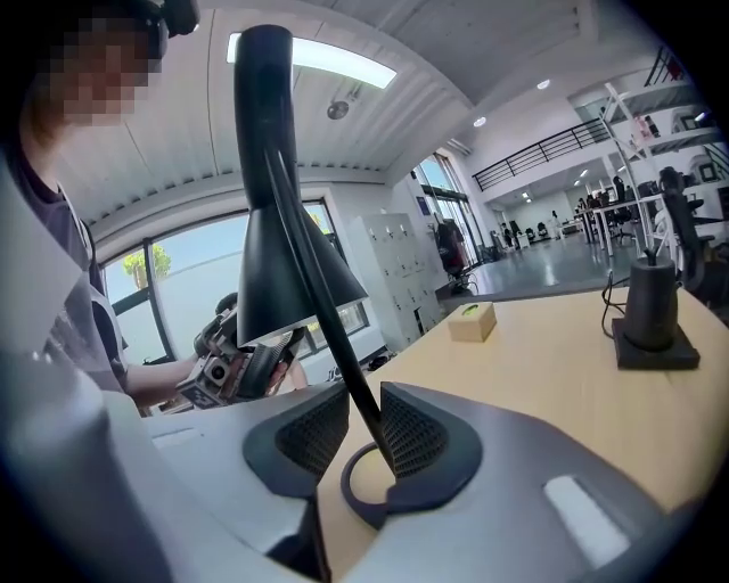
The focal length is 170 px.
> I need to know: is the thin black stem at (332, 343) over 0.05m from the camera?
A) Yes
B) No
A
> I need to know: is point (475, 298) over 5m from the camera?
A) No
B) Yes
A
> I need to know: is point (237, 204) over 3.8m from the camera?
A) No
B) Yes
A
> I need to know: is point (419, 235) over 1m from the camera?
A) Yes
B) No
A
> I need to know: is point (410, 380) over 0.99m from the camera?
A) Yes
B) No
B
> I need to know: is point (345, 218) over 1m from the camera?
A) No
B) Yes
B
